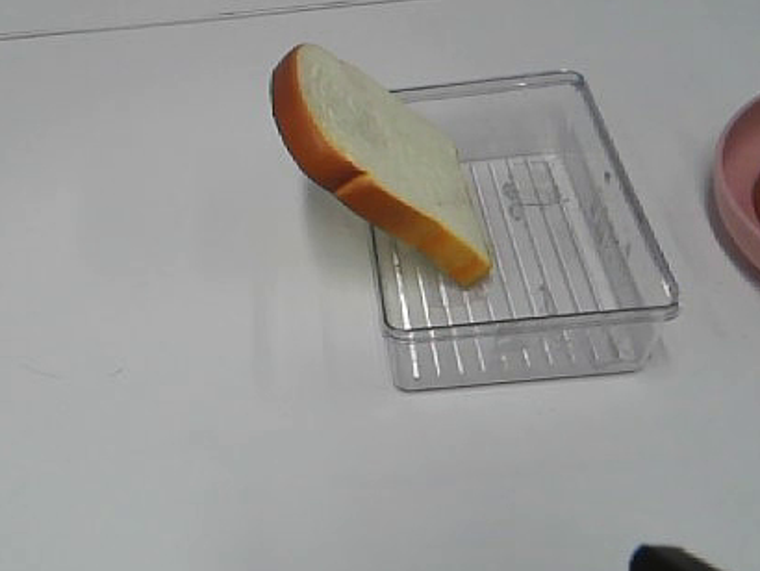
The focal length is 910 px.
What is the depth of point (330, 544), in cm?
39.7
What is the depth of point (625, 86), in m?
0.59
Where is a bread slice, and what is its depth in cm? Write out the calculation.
Pixel: (354, 138)
Edges: (273, 77), (486, 237)
Apparent size = √((486 − 273)² + (237 − 77)²) = 266 px
Real size ≈ 13.9 cm
Depth = focal length × real size ÷ apparent size = 910 × 13.9 ÷ 266 = 47.6 cm
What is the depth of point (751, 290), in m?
0.47
